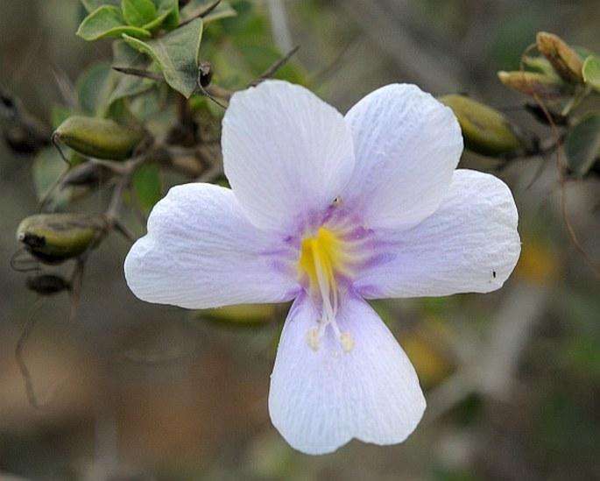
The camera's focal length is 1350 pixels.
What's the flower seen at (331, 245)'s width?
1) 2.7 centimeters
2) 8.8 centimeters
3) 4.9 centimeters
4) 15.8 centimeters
3
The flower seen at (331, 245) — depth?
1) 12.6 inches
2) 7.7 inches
2
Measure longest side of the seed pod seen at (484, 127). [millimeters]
14 millimeters
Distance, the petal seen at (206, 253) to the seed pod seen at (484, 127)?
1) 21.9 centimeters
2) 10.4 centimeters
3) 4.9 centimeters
3
